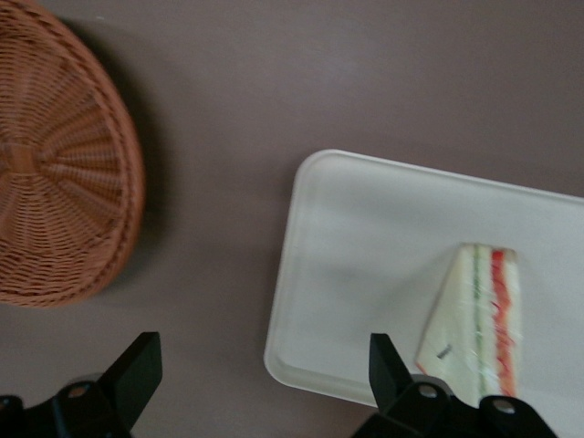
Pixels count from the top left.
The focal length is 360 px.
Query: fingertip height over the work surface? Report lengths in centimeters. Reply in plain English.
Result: To bring its tips level with the work surface, the hand must descend 19.4 cm.
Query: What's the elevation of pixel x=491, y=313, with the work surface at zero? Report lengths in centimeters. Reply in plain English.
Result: Pixel x=491, y=313 is 4.8 cm above the work surface.
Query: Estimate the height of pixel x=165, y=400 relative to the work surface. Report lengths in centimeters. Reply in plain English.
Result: Pixel x=165, y=400 is 0.0 cm above the work surface.
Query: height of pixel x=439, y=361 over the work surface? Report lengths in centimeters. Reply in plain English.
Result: Pixel x=439, y=361 is 3.1 cm above the work surface.
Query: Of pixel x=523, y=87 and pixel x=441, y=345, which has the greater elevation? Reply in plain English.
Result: Of pixel x=523, y=87 and pixel x=441, y=345, pixel x=441, y=345 is higher.
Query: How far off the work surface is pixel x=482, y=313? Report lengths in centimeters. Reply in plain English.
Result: Relative to the work surface, the height of pixel x=482, y=313 is 4.7 cm.
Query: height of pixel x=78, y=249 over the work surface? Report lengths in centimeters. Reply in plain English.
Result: Relative to the work surface, the height of pixel x=78, y=249 is 1.5 cm.
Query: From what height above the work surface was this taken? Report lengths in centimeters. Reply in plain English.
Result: The lens's height over the work surface is 33.2 cm.
